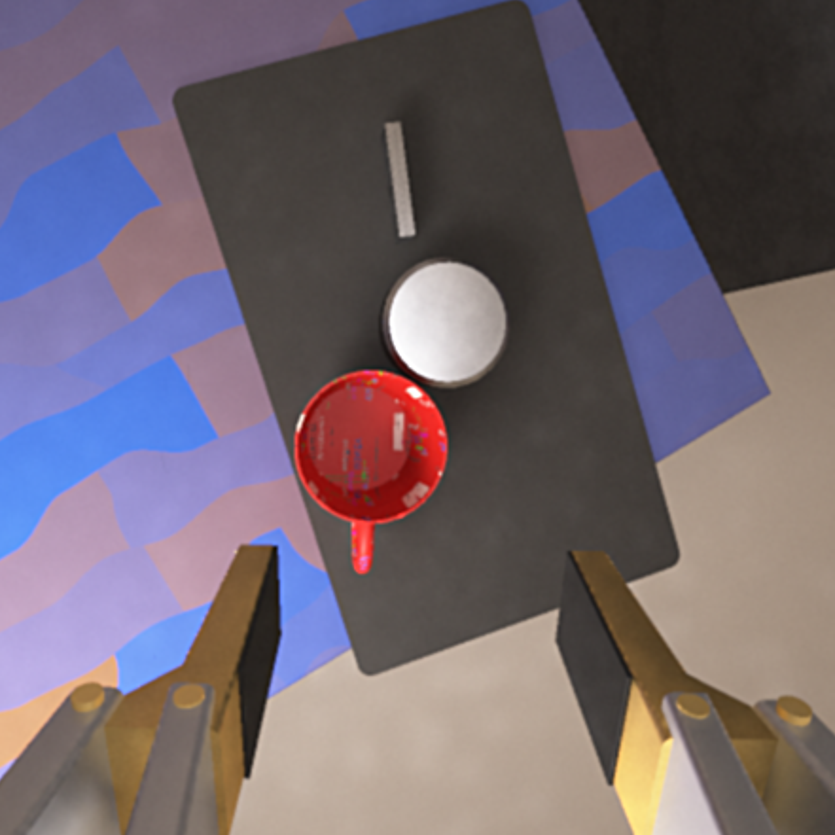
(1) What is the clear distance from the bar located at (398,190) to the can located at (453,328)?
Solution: 0.019 m
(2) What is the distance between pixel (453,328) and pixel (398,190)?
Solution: 0.098 m
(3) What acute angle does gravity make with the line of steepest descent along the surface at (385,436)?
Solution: 90°
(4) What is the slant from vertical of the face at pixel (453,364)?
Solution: 90°
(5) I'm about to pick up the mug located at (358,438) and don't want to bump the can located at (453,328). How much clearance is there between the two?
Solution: 0.012 m
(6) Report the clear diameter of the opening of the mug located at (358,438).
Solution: 0.087 m
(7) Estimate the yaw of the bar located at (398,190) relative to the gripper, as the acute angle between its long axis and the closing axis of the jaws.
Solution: 81°
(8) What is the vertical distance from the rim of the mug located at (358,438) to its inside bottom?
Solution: 0.076 m
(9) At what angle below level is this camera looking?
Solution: 80°
